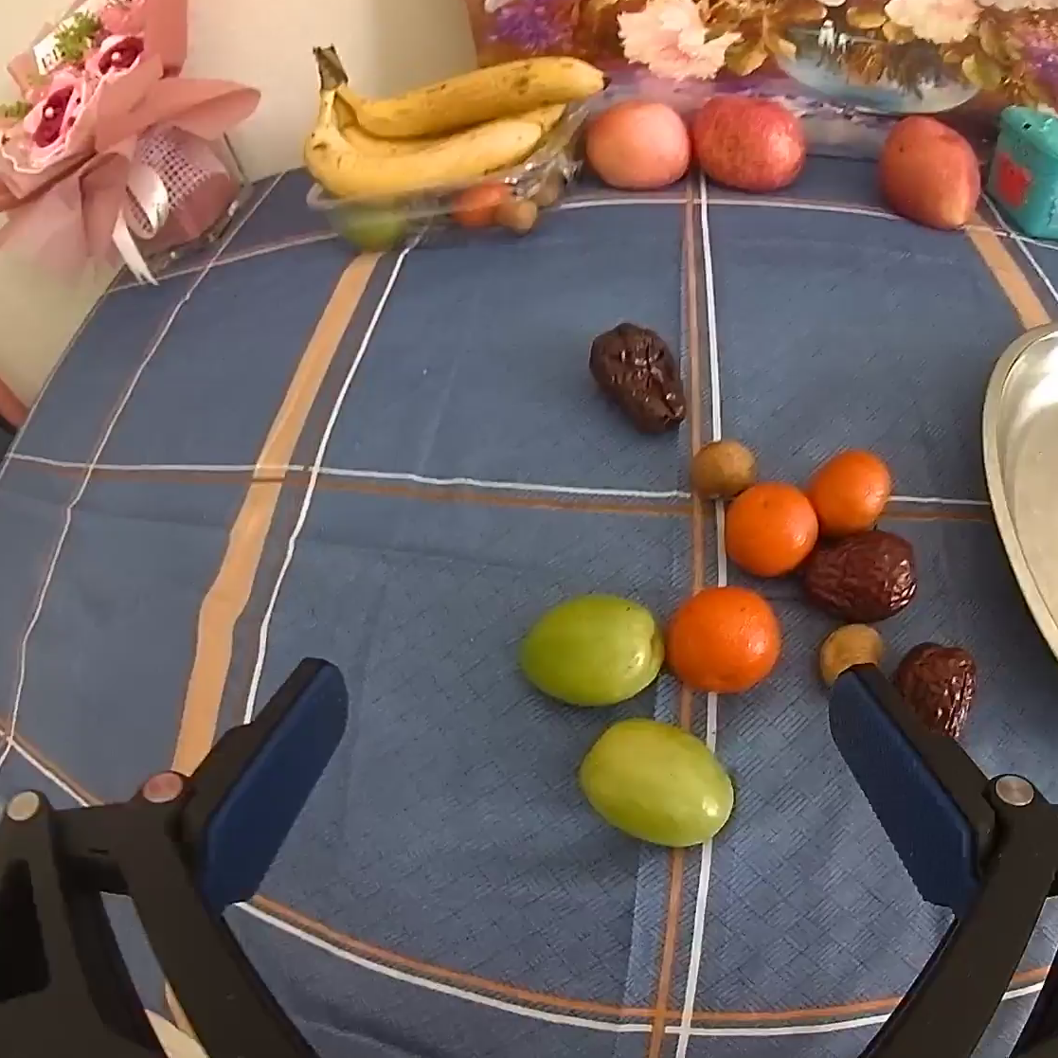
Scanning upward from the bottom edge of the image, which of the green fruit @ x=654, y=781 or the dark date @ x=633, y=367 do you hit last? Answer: The dark date.
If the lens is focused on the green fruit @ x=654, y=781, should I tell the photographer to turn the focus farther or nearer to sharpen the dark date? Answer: Farther.
